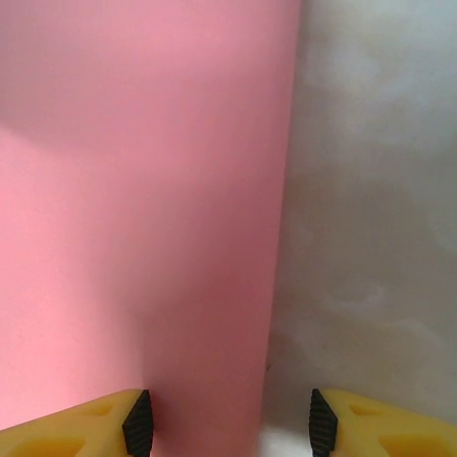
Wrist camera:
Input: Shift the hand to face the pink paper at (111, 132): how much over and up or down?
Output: left by 2.8 cm, up by 5.7 cm
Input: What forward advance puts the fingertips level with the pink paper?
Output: roughly 2.9 cm
